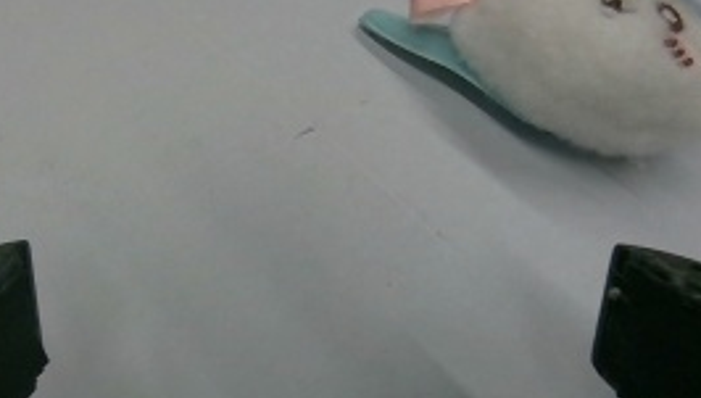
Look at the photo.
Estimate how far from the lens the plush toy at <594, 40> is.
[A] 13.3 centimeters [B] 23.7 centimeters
A

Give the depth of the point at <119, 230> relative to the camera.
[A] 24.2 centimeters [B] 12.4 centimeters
B

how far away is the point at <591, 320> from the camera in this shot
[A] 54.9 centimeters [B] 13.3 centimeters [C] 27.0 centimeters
B

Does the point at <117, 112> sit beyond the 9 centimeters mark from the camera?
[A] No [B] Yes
B

